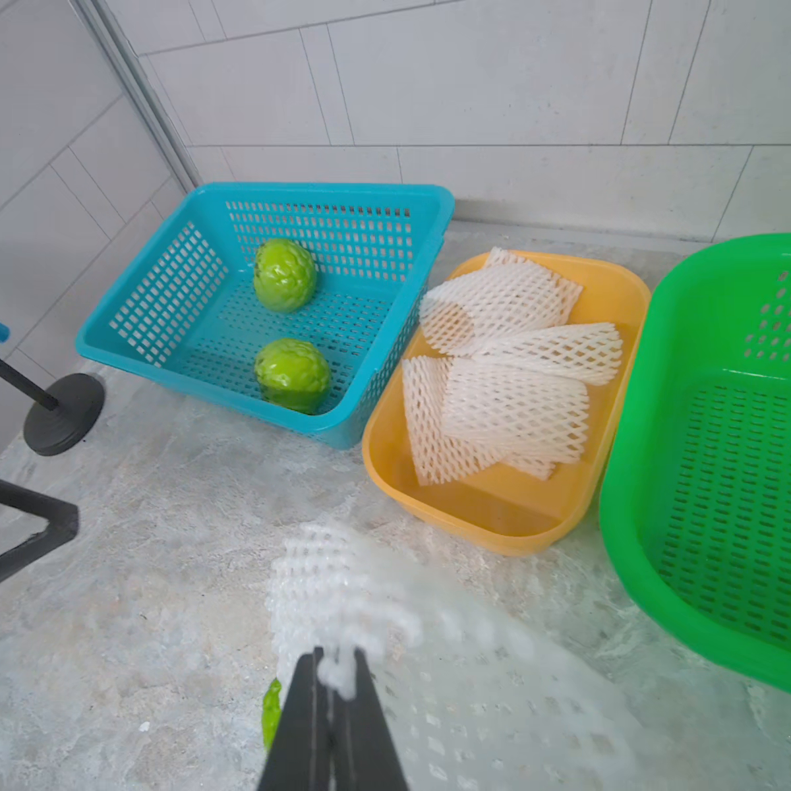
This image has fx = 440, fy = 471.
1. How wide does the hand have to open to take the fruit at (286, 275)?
~72 mm
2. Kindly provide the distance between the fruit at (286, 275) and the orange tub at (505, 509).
~323 mm
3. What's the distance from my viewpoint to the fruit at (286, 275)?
~498 mm
